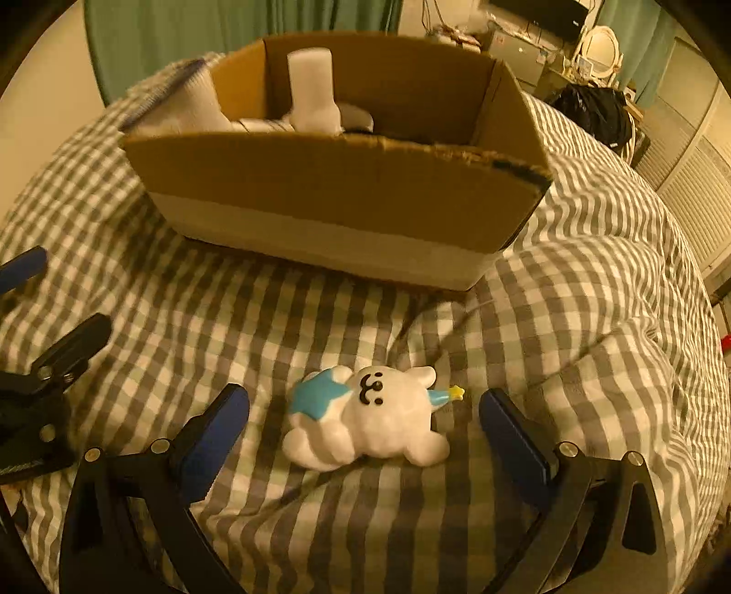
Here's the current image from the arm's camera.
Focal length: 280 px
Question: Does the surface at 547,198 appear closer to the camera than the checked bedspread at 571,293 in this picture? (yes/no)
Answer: no

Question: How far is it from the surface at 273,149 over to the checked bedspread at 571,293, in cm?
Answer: 15.7

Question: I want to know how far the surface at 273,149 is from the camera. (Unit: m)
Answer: 0.087

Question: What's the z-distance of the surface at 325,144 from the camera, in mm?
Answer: 82

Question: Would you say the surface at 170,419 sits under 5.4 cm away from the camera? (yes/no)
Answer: no

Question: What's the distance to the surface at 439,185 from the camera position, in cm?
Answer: 8.9

